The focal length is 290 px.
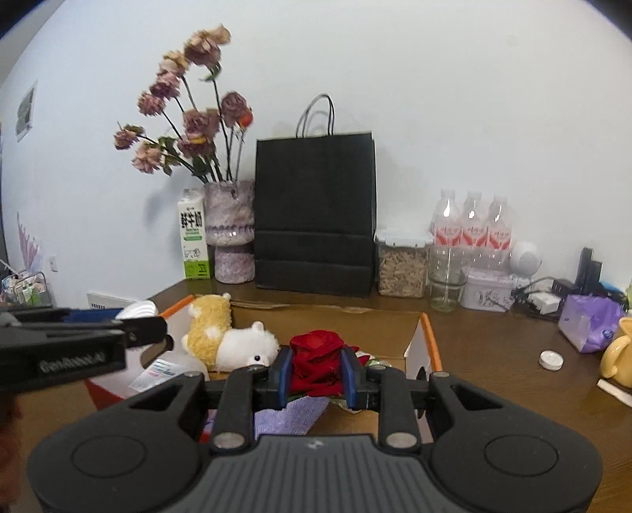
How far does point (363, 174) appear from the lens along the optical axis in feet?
1.70

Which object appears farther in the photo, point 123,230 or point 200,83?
point 123,230

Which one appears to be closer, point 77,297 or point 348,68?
point 348,68

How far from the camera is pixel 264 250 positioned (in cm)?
62.8

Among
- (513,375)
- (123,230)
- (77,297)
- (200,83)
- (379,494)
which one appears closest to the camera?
(379,494)

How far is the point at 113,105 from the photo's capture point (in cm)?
73.0

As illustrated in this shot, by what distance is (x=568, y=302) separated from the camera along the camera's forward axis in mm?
385

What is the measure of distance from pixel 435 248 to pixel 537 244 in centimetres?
29.2

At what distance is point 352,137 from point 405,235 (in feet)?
0.72

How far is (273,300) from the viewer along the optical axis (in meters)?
0.59

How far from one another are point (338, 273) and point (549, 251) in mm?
529

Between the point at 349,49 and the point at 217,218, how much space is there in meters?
0.52

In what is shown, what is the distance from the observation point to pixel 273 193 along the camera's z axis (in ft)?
1.93

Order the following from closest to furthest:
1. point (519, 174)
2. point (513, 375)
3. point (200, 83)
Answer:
point (513, 375) < point (519, 174) < point (200, 83)

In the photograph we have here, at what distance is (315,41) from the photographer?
0.53 metres

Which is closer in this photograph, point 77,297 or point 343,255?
point 343,255

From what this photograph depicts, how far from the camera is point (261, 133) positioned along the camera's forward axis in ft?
2.14

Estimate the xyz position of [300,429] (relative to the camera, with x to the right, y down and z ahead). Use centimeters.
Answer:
(-1.5, 13.1, 24.3)

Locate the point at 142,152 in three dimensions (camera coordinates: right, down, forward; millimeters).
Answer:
(-376, -287, 506)

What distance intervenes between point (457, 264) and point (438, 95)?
38.4 cm

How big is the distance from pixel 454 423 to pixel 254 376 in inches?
2.53

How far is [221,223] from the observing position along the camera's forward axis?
62.3 centimetres

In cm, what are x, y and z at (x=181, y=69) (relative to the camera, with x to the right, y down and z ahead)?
(-28.7, -45.8, 44.8)
